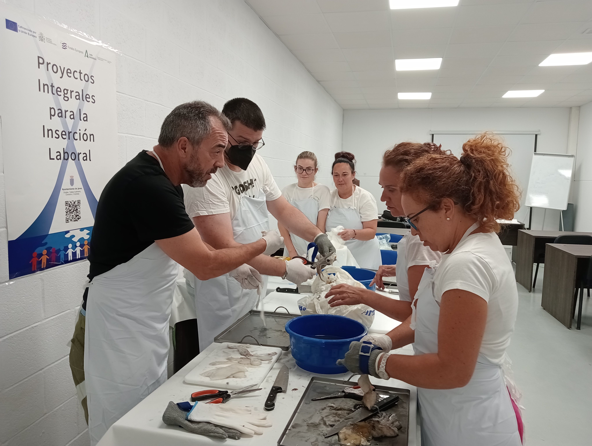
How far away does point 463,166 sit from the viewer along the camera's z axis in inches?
42.5

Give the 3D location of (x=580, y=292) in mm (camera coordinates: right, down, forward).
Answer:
(3054, 740, 4254)

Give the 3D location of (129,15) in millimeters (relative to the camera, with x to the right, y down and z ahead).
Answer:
(-900, -1125, 2148)

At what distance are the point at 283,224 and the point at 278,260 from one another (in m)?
0.70

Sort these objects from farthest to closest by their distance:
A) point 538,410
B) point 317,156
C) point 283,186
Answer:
1. point 317,156
2. point 283,186
3. point 538,410

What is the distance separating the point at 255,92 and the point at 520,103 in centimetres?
676

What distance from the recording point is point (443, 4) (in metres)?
3.66

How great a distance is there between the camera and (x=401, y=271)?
1576 mm

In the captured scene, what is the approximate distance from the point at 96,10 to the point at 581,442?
3.63 meters

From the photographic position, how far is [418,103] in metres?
8.62

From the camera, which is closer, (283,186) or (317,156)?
(283,186)

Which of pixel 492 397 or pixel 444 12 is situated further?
pixel 444 12

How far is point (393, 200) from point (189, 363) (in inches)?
39.3

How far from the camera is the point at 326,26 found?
14.3 feet

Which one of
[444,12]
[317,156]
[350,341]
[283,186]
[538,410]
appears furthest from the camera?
[317,156]

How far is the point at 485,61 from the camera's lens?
5414 mm

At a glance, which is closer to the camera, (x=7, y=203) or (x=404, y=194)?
(x=404, y=194)

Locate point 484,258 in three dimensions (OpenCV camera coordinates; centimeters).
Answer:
(48, 9, 100)

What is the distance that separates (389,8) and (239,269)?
128 inches

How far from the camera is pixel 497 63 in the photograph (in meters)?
5.47

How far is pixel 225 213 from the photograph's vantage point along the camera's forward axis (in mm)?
1890

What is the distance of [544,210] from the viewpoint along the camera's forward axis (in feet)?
29.1

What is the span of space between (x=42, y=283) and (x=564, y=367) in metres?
3.95
